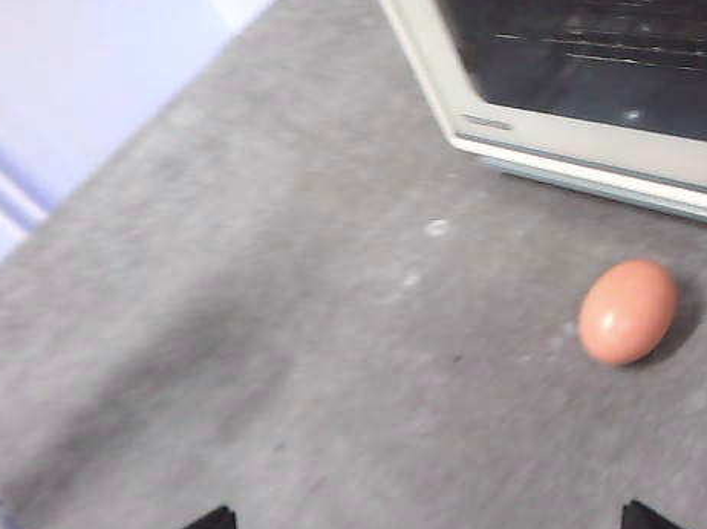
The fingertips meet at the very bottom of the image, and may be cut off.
left/right shift for the egg at pixel (629, 312): 98 millimeters right.
the egg at pixel (629, 312) ahead of fingertips along the tool axis: 220 millimeters.
